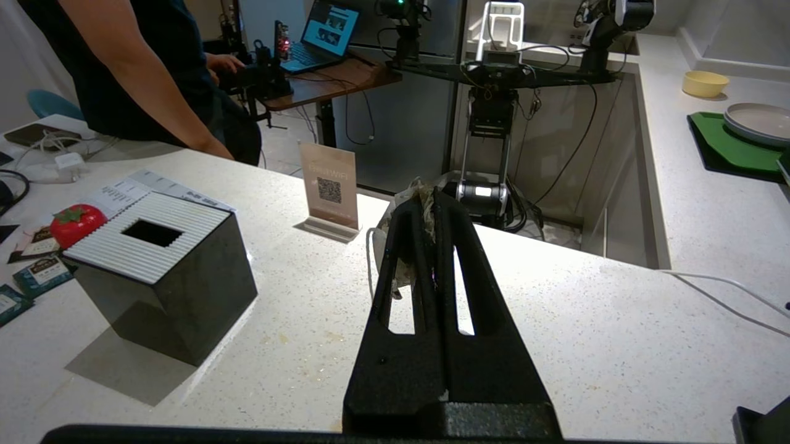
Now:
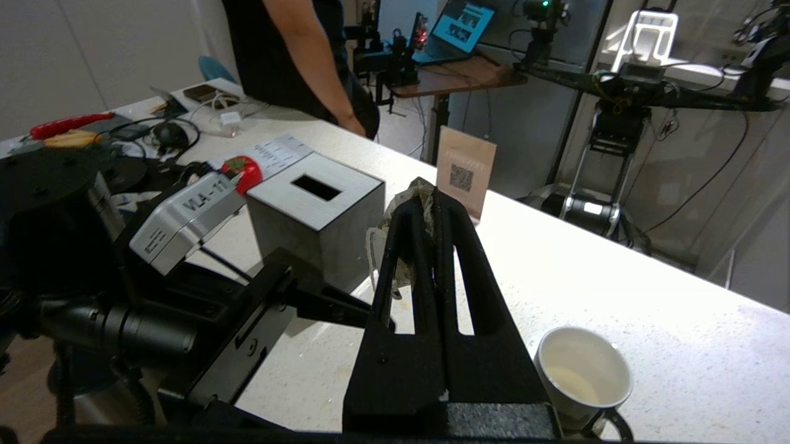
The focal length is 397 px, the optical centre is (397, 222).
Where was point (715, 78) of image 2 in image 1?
[563, 57]
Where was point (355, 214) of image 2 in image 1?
[202, 255]
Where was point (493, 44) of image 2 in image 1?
[364, 44]
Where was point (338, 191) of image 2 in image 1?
[179, 232]
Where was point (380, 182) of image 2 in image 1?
[229, 214]
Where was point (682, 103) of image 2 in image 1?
[541, 83]
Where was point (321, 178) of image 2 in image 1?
[159, 220]
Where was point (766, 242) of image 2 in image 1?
[627, 198]
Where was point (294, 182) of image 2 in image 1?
[125, 231]
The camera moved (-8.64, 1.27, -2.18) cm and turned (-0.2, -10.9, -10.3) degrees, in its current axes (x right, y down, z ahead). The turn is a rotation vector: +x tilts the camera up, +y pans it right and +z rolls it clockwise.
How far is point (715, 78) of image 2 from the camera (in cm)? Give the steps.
Match in image 1: (563, 57)
Lens distortion: small
With the camera's turn undone = (563, 57) rotated by (0.2, 10.9, 10.3) degrees = (692, 80)
Parallax in x = 692 - 715 = -23 px
Pixels from centre = 692 - 397 = 295 px
Depth = (focal length × move right - pixels from centre × move ahead) / parallax = (397 × (-8.64) - 295 × (-2.18)) / (-23) = (-3430.08 - (-643.1)) / (-23) = -2786.98 / (-23) = 121.2 cm
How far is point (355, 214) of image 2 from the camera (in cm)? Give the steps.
Match in image 1: (202, 255)
Lens distortion: small
With the camera's turn undone = (202, 255) rotated by (0.2, 10.9, 10.3) degrees = (286, 225)
Parallax in x = 286 - 355 = -69 px
Pixels from centre = 286 - 397 = -111 px
Depth = (focal length × move right - pixels from centre × move ahead) / parallax = (397 × (-8.64) - (-111) × (-2.18)) / (-69) = (-3430.08 - 241.98) / (-69) = -3672.06 / (-69) = 53.2 cm
